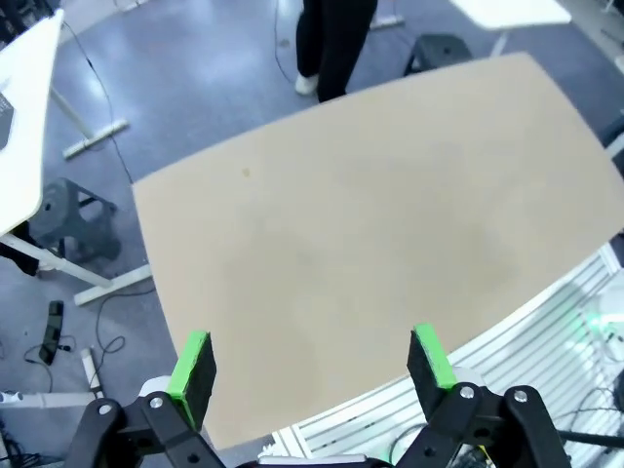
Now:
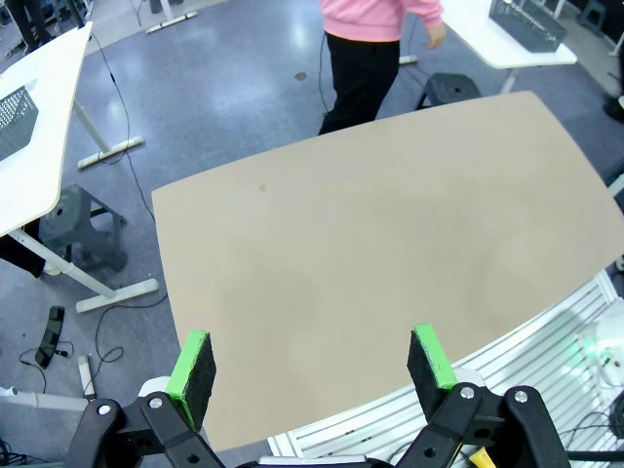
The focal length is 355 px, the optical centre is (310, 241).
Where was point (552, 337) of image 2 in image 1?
[555, 312]
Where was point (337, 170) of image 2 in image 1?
[325, 148]
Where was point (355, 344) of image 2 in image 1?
[352, 334]
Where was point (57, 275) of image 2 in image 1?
[52, 270]
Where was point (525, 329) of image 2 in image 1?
[527, 304]
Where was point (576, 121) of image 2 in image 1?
[571, 80]
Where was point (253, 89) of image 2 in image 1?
[237, 60]
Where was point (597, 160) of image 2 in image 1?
[593, 120]
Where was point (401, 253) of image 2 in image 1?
[396, 234]
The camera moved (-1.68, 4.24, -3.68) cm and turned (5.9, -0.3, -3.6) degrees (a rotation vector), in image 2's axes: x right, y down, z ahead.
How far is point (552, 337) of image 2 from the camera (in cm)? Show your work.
In image 1: (555, 312)
Lens distortion: too large to triangulate
Depth by eye ≈ 74.8 cm
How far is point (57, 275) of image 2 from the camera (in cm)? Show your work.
In image 1: (52, 270)
Lens distortion: too large to triangulate
Depth by eye ≈ 164.9 cm
